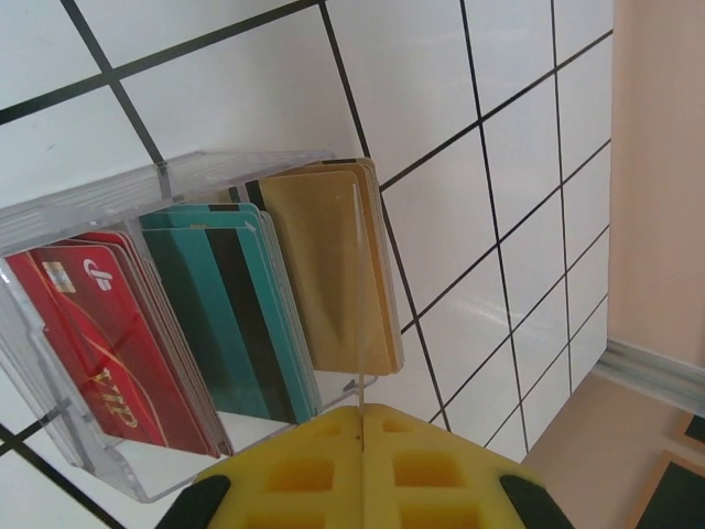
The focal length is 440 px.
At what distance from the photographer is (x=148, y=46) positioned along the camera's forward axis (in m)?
0.159

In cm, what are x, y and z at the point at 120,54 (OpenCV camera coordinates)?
(-8.3, -7.7, 15.4)

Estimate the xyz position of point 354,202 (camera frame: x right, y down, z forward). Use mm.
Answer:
(1, -22, 142)

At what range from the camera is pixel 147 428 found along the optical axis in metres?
0.162

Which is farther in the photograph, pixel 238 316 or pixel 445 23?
pixel 445 23

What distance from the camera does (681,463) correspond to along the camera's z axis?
505 mm

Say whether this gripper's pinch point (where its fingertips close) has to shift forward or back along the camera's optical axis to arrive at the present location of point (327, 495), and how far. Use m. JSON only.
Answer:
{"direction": "back", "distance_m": 0.034}

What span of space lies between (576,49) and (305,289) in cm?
32.8

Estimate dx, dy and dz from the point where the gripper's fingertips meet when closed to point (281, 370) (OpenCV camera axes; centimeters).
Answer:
(-2.8, 0.3, 6.6)

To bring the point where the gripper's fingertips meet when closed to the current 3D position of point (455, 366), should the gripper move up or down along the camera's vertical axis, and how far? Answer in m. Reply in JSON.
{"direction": "down", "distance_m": 0.044}

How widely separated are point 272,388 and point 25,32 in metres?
0.144

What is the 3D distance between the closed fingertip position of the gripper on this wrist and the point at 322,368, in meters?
0.092

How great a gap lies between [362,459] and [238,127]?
0.160m

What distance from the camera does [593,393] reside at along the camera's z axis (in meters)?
0.595

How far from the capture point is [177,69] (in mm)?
167

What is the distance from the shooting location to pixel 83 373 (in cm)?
15.3

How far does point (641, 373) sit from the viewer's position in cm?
58.2

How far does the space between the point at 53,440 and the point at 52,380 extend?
0.087 feet

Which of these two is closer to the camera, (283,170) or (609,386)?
(283,170)

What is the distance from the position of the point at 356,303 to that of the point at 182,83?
4.32 inches

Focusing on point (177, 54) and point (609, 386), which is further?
point (609, 386)

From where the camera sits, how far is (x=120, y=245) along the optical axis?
0.123 meters

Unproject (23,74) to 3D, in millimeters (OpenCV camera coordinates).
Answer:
(-106, -63, 139)

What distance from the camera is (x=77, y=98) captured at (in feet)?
0.490

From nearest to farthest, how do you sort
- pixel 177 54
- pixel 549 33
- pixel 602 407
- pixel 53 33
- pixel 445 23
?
pixel 53 33, pixel 177 54, pixel 445 23, pixel 549 33, pixel 602 407

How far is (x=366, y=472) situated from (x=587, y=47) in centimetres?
41.3

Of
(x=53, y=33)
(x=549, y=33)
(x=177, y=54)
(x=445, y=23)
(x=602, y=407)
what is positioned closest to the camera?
(x=53, y=33)
